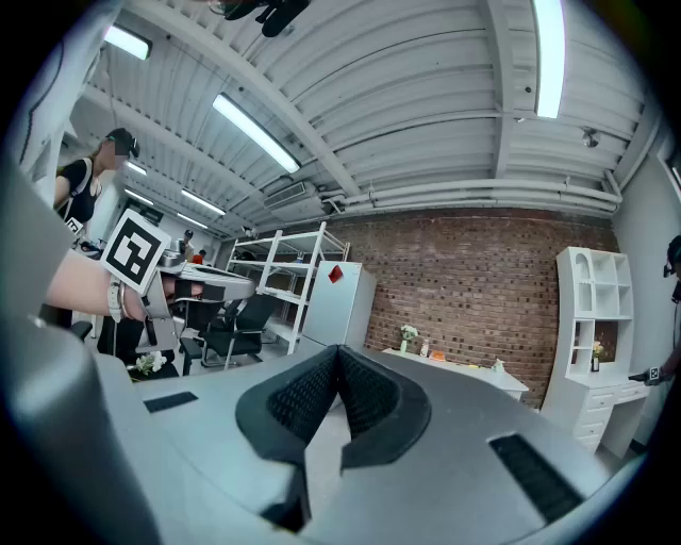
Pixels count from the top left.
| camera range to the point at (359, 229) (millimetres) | 2423 |
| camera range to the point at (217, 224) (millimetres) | 4796 |
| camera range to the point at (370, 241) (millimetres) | 2250 |
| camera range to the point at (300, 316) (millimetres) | 1650 |
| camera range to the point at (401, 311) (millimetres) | 1744 |
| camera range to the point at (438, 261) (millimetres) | 1670 |
